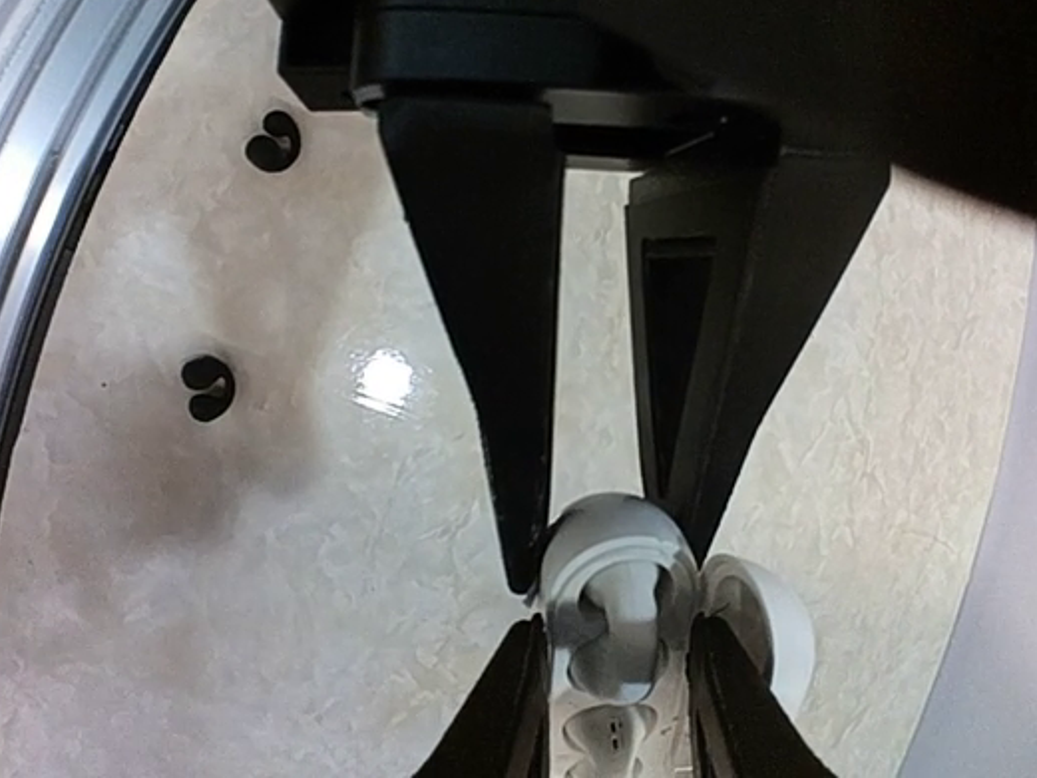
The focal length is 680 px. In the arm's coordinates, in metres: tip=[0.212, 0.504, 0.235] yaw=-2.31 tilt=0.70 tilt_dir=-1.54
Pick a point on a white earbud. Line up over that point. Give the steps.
White earbud: pixel (620, 635)
Spot straight below the gripper: (618, 647)
Gap right in the picture ~ -0.001 m
Gap up in the picture ~ 0.002 m
Picture right, in the arm's axes = (cos(yaw), sin(yaw)) = (cos(-2.31), sin(-2.31)) = (-0.674, -0.739)
Picture up, in the arm's axes = (-sin(yaw), cos(yaw)) = (0.739, -0.674)
Move = gap right * picture right + gap up * picture up = -0.001 * (-0.674, -0.739) + 0.002 * (0.739, -0.674) = (0.002, -0.001) m
New position = tip + move = (0.212, 0.504) + (0.002, -0.001) = (0.214, 0.503) m
Distance to move = sqrt(0.002**2 + (-0.001)**2) = 0.002 m
Lined up already (within 0.02 m)? 0.002 < 0.02, so yes
